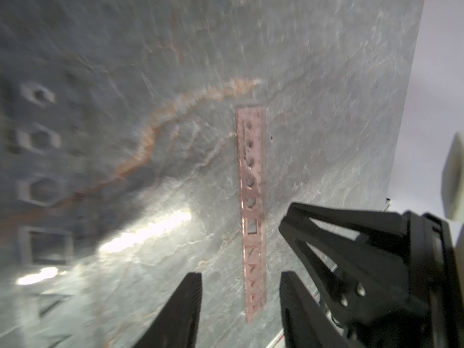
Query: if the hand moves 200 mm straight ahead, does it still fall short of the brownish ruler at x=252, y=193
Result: no
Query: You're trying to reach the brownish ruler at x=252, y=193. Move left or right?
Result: right
